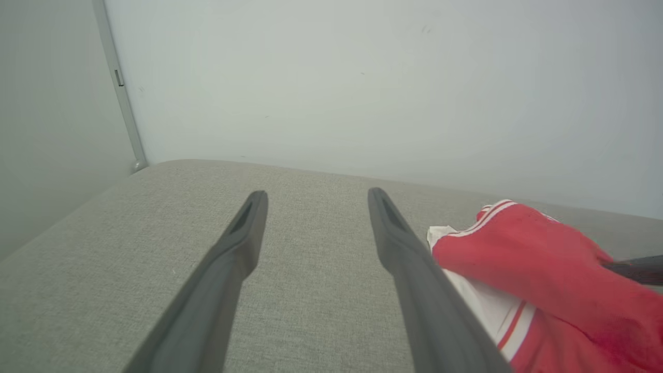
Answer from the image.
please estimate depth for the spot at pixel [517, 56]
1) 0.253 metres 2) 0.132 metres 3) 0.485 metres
3
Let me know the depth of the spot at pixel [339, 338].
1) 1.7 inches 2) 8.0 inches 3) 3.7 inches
2
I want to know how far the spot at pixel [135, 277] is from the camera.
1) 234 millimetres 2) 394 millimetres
1
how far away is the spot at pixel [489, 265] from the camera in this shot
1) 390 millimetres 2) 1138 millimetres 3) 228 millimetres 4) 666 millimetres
3
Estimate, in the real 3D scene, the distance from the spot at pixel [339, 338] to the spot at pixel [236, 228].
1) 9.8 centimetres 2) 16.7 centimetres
2
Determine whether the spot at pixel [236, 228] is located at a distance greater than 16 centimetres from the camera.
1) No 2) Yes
1
